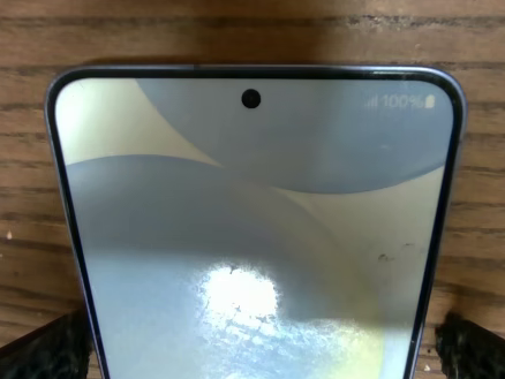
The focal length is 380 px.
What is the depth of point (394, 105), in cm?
7.0
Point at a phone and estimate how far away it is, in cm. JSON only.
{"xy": [256, 175], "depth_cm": 7.5}
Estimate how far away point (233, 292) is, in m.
0.086
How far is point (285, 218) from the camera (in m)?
0.079
